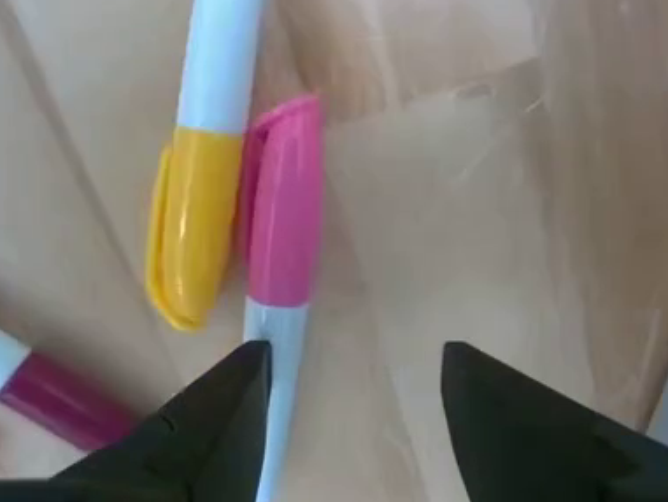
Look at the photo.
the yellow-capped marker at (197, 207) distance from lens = 3.9 in
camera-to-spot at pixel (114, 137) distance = 4.0 in
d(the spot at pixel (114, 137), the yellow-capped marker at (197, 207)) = 0.8 in
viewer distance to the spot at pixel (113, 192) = 4.1 in
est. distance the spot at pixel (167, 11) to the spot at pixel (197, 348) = 2.5 in
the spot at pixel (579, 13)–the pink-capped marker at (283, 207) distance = 2.5 in
